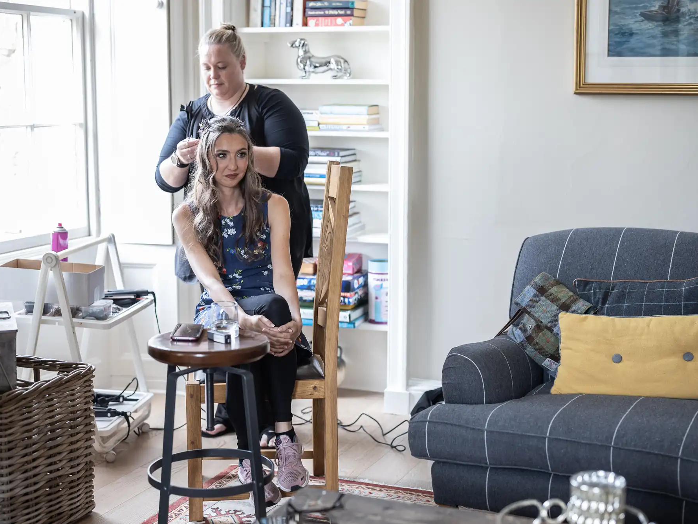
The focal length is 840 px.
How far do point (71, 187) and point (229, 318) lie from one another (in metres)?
1.85

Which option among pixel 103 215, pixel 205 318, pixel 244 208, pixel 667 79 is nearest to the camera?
pixel 205 318

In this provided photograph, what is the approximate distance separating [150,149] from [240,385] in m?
1.56

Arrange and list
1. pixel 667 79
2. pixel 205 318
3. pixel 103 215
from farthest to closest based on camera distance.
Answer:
pixel 103 215 → pixel 667 79 → pixel 205 318

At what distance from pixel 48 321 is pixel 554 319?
5.66ft

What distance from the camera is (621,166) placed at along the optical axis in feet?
10.7

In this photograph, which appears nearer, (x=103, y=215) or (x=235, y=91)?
(x=235, y=91)

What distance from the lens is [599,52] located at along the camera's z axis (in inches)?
126

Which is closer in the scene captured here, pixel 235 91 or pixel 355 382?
pixel 235 91

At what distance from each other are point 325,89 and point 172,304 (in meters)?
1.20

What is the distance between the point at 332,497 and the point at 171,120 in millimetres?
2267

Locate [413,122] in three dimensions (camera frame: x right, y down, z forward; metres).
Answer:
(0.27, -0.58, 3.47)

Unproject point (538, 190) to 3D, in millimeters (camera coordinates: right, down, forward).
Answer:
(764, -289, 3360)

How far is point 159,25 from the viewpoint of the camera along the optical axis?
3543mm

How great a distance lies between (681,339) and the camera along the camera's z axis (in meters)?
2.39

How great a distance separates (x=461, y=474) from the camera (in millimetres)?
2365

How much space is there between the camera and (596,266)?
271cm

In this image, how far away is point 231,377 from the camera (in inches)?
95.5

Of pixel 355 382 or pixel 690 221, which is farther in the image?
pixel 355 382

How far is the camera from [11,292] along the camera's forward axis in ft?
9.81

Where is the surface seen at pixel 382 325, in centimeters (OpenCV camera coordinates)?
(15, 28, 372)

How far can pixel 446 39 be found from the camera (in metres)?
3.41

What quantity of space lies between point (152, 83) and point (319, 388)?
1740 millimetres
